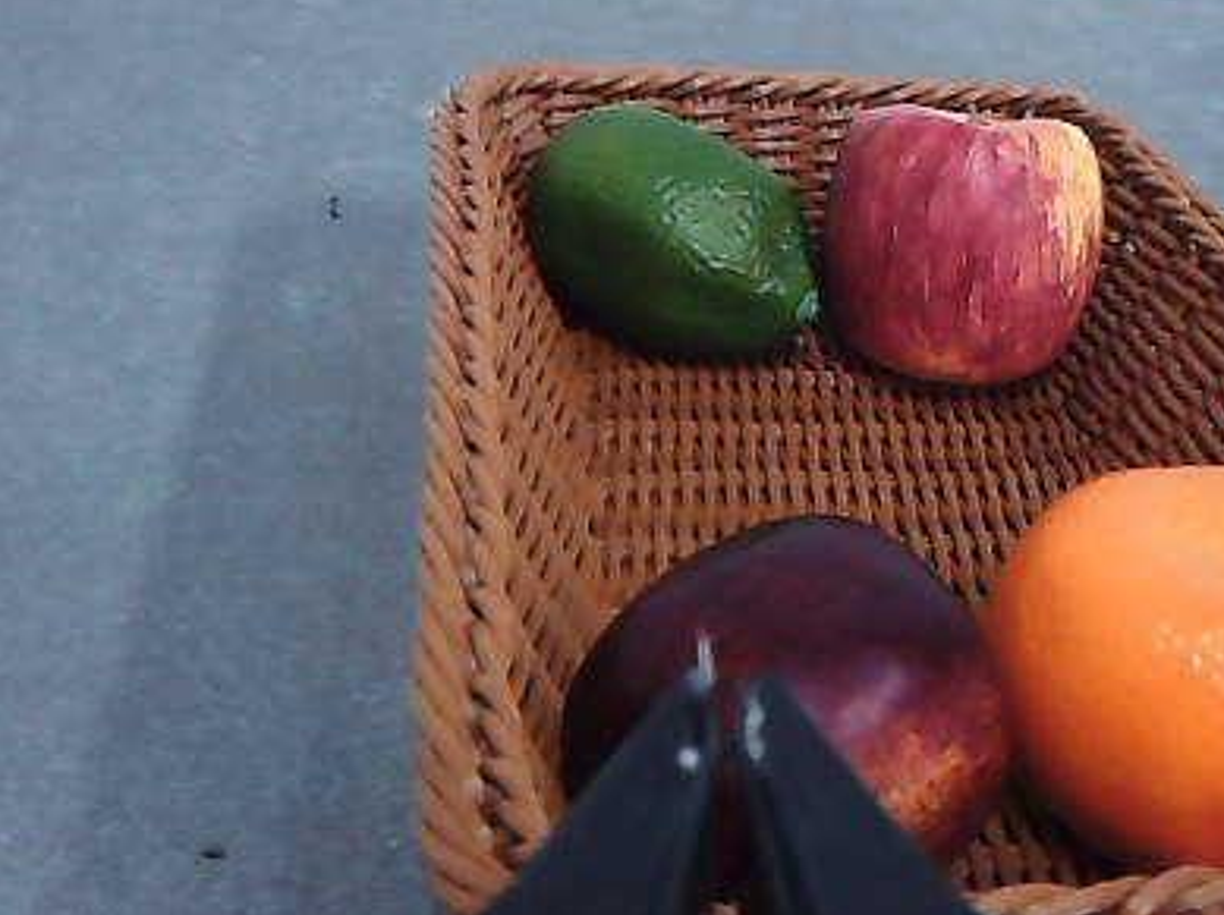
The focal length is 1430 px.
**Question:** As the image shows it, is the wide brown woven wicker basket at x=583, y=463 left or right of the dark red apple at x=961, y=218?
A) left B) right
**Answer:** A) left

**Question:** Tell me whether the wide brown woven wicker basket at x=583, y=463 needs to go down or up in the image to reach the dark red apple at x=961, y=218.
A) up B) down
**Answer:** A) up

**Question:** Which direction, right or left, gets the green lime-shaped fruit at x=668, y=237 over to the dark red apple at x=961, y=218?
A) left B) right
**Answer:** B) right

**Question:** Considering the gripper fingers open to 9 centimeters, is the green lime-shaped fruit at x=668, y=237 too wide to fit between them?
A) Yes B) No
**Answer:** B) No

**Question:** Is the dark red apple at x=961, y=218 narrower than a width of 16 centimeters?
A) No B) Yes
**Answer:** B) Yes

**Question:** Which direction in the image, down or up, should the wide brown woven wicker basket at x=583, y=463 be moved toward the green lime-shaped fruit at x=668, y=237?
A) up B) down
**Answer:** A) up

